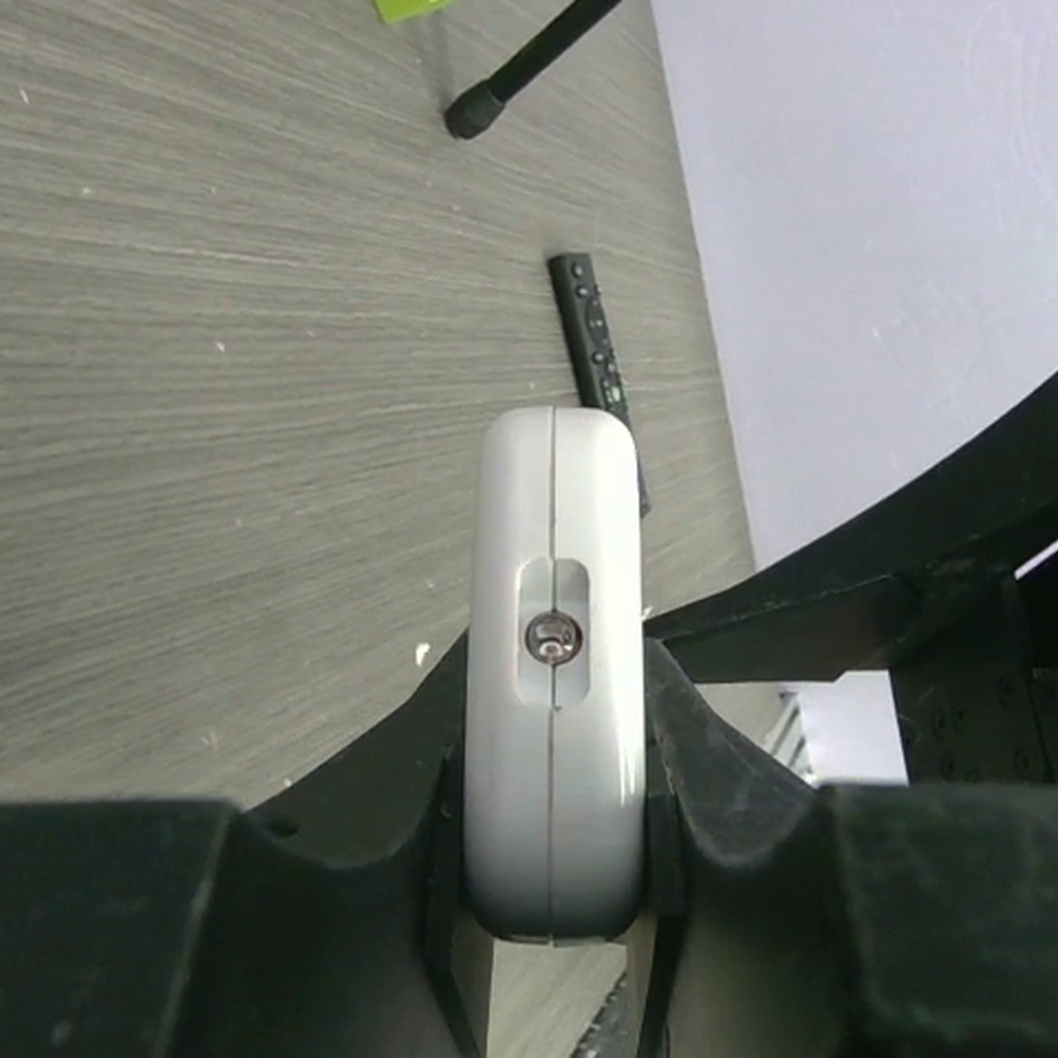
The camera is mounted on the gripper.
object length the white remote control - 5 cm
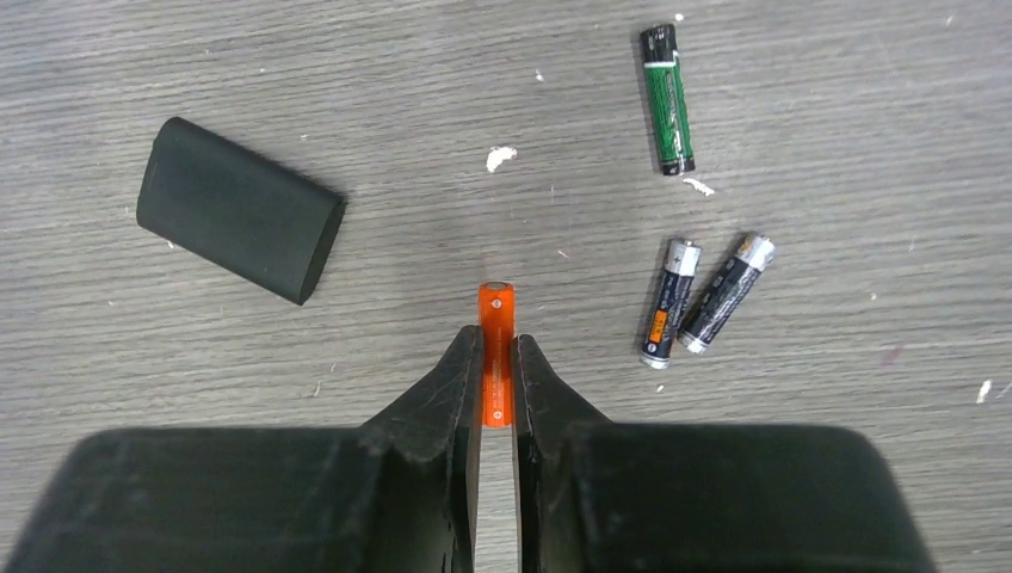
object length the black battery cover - 6 cm
